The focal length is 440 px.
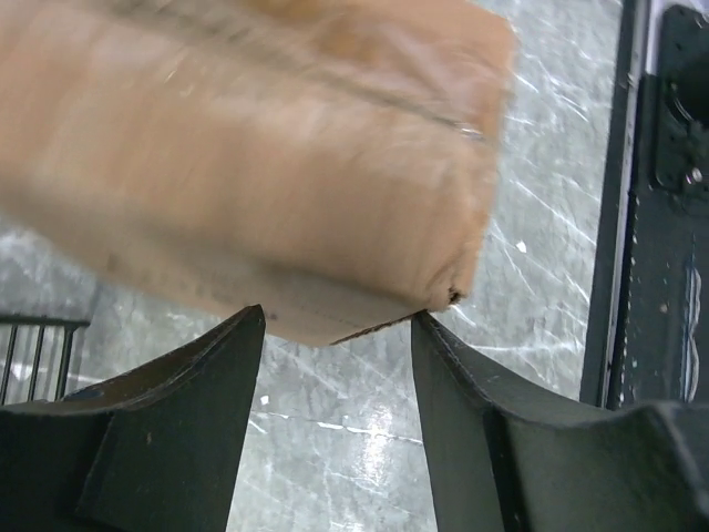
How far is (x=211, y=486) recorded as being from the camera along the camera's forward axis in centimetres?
9.9

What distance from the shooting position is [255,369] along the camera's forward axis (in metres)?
0.141

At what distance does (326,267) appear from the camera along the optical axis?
0.391ft

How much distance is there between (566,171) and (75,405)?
1.369 feet

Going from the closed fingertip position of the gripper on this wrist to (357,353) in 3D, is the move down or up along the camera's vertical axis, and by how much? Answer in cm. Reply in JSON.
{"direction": "down", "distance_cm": 4.6}

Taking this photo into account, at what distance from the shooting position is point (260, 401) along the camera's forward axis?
0.312m

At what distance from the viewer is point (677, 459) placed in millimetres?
32

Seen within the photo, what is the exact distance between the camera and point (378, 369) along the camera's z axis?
332mm

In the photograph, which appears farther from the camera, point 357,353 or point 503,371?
point 357,353

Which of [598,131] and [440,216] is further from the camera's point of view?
[598,131]

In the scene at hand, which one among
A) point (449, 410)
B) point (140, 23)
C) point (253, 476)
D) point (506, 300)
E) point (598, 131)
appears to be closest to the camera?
point (449, 410)

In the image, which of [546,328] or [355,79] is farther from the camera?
[546,328]

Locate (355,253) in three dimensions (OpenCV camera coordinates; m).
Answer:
(0.001, -0.004, 0.119)

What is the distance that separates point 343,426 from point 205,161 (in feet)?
0.839

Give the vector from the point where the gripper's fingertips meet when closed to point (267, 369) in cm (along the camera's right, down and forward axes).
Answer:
(-5.7, 5.6, 16.7)

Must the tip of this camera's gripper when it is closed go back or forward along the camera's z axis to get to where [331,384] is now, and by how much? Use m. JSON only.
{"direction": "forward", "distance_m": 0.175}

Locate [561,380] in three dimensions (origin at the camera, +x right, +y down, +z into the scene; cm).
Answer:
(17.4, 9.4, 36.1)

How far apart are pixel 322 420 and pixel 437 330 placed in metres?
0.225

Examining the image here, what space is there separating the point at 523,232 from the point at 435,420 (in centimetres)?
30.4

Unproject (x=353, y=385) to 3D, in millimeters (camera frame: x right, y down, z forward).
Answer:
(1, 88, 327)

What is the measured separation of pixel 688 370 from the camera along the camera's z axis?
38.2cm

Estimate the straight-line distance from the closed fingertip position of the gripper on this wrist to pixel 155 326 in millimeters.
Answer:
207

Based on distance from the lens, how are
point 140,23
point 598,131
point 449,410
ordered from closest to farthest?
point 449,410 → point 140,23 → point 598,131

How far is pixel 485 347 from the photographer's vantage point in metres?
0.352

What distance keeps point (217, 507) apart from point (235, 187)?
0.080 meters

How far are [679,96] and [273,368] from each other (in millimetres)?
456

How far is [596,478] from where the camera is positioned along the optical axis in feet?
0.140
